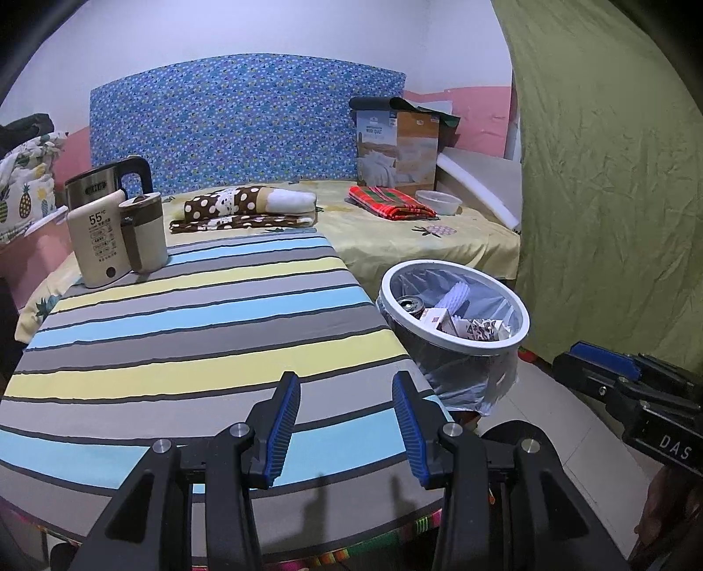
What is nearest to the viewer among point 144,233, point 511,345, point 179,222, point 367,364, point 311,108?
point 367,364

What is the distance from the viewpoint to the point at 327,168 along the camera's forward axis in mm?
1490

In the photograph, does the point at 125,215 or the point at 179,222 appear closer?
the point at 125,215

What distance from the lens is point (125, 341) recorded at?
0.253 meters

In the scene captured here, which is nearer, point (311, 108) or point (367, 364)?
point (367, 364)

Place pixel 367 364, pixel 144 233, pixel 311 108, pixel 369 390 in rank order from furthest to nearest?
pixel 311 108 > pixel 144 233 > pixel 367 364 > pixel 369 390

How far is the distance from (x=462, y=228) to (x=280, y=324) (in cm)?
93.2

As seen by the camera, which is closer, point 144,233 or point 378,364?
point 378,364

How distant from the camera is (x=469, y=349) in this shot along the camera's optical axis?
0.297 m

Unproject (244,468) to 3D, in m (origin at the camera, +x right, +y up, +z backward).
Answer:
(-0.030, -0.046, -0.063)

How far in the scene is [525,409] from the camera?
0.801 m

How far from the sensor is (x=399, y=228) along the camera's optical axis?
35.23 inches

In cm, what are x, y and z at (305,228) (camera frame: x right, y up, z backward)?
(-14.0, 26.1, -85.0)

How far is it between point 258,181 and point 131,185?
77.6 cm

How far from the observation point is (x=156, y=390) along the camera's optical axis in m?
0.209

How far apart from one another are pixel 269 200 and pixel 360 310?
2.061 feet

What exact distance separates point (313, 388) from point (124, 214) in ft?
1.394

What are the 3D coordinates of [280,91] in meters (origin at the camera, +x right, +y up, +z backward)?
(-0.378, 1.206, -1.112)

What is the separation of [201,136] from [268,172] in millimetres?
459

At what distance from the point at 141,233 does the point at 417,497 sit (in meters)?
0.517

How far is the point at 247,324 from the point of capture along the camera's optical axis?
1.015 feet

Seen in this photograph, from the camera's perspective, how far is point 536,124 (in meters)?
0.709

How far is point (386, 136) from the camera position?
1167 millimetres
